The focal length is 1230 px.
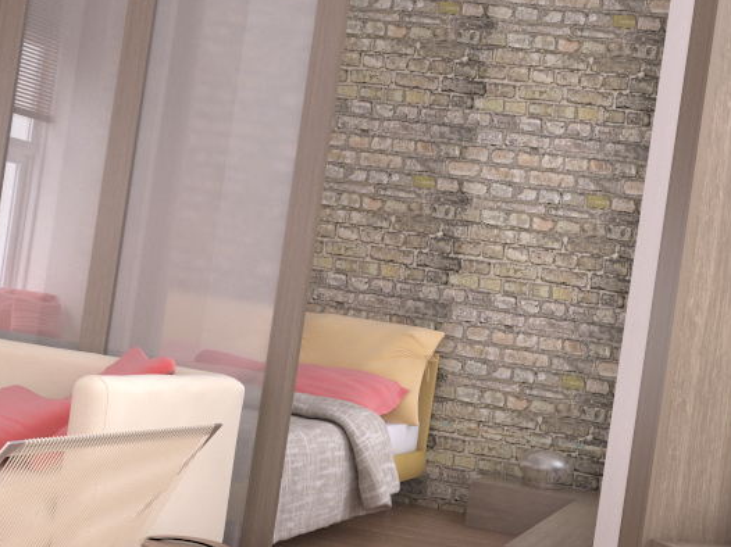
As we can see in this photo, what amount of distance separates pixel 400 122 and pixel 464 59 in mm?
510

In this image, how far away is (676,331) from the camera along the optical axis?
3494mm

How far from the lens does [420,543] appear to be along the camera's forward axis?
5651mm

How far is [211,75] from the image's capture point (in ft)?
14.2

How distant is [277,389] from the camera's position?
13.6ft

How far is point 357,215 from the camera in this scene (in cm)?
712

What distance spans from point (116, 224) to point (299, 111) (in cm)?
76

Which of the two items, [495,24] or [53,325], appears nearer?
[53,325]

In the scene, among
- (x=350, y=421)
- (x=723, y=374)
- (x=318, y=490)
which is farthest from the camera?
(x=350, y=421)

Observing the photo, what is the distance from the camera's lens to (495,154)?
6887 mm

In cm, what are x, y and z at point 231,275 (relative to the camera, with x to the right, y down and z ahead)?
(-45, 1, 423)

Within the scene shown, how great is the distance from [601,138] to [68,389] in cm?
362

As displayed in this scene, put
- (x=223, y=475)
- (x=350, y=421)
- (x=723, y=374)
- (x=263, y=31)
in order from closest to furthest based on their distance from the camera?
1. (x=723, y=374)
2. (x=223, y=475)
3. (x=263, y=31)
4. (x=350, y=421)

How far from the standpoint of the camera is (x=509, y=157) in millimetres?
6861

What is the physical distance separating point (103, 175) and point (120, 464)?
8.07ft

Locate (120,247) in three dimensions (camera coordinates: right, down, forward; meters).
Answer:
(-0.84, -0.09, 4.37)

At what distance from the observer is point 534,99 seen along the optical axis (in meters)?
6.84

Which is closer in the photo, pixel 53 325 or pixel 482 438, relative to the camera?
pixel 53 325

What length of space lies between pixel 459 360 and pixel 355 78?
5.71 feet

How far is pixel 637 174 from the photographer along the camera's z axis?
6.63 meters

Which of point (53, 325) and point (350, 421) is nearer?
point (53, 325)

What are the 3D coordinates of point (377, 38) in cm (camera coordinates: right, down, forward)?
(7, -135, 717)

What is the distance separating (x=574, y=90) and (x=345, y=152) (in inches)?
53.6
